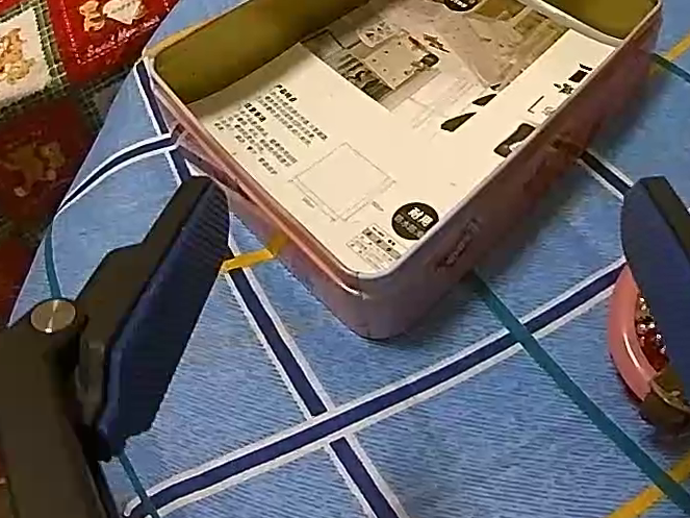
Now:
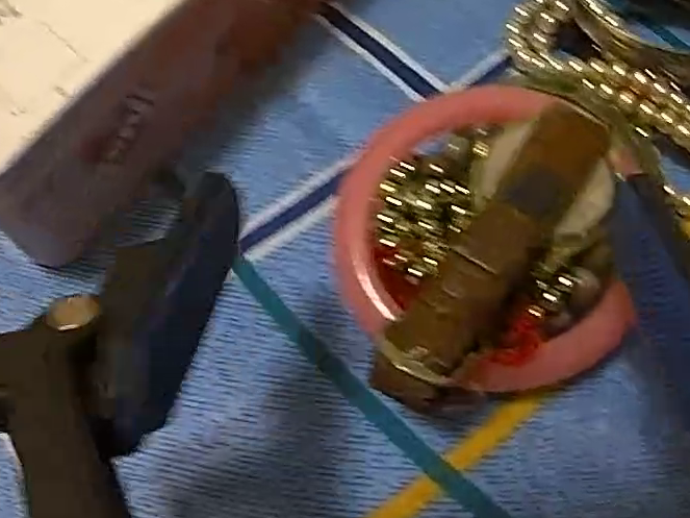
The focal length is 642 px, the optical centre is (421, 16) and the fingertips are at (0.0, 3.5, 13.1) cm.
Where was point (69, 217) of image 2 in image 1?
[414, 304]
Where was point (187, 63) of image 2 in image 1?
[506, 198]
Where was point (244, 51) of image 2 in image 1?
[536, 187]
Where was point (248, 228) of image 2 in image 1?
[533, 316]
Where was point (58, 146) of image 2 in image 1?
[422, 258]
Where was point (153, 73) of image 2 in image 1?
[486, 206]
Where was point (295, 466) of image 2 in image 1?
[565, 478]
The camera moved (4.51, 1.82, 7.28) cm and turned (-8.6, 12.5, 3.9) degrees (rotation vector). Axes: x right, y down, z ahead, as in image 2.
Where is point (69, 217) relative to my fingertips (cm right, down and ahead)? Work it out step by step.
In image 1: (414, 304)
Lens distortion: too large to triangulate
Estimated depth ~ 13.6 cm
Right of the camera ~ -8.7 cm
Down from the camera ~ 5.0 cm
Offset = (right, down, depth) - fingertips = (-8.7, 5.0, 13.6) - (0.0, 3.5, 13.1) = (-8.7, 1.5, 0.5) cm
Is that point where the fingertips would close? no
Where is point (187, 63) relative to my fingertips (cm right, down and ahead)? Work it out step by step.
In image 1: (506, 198)
Lens distortion: too large to triangulate
Estimated depth ~ 16.2 cm
Right of the camera ~ -6.2 cm
Down from the camera ~ 1.2 cm
Offset = (right, down, depth) - fingertips = (-6.2, 1.2, 16.2) - (0.0, 3.5, 13.1) = (-6.2, -2.3, 3.1) cm
Is that point where the fingertips would close? no
